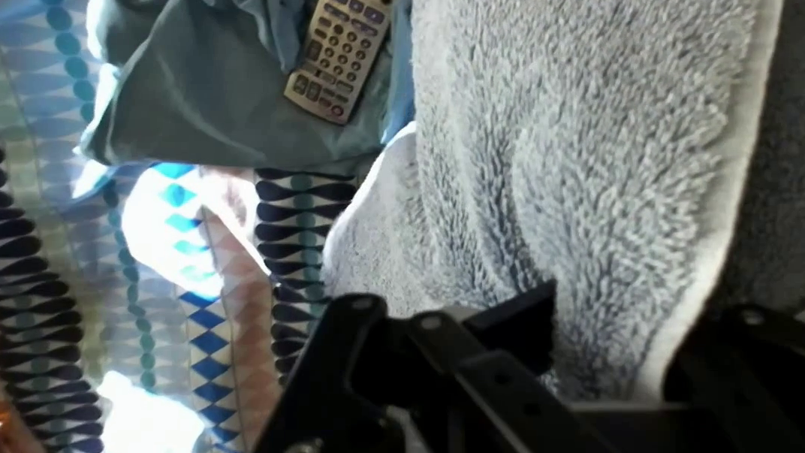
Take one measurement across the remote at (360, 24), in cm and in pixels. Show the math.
Actual span ≈ 5.4 cm
Opposite edges: (315, 6), (387, 35)
Span in pixels = √((387 - 315)² + (35 - 6)²) = 78 px
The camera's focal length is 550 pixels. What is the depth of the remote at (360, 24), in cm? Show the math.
Depth = focal length × actual span / span in pixels = 550 × 5.4 / 78 = 38.1 cm
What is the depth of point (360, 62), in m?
0.409
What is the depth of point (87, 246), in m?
0.518
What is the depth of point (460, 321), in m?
0.122
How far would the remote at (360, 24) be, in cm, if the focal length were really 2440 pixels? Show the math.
Depth = focal length × actual span / span in pixels = 2440 × 5.4 / 78 = 168.9 cm
